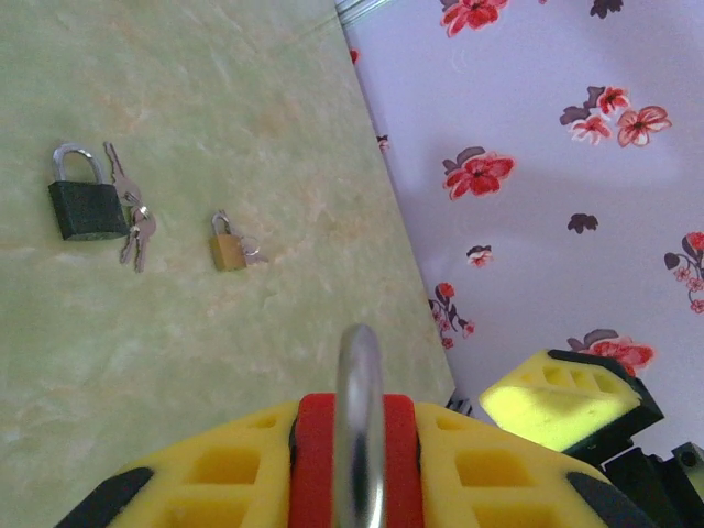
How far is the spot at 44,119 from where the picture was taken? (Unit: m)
0.220 metres

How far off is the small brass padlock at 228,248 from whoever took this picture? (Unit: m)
0.305 metres

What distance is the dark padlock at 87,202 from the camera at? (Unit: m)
0.214 metres

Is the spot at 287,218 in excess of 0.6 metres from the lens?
no

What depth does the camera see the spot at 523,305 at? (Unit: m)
0.719 metres

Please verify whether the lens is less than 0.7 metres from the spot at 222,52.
yes

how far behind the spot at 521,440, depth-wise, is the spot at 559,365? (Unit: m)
0.112 metres

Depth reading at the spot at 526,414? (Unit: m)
0.173 metres

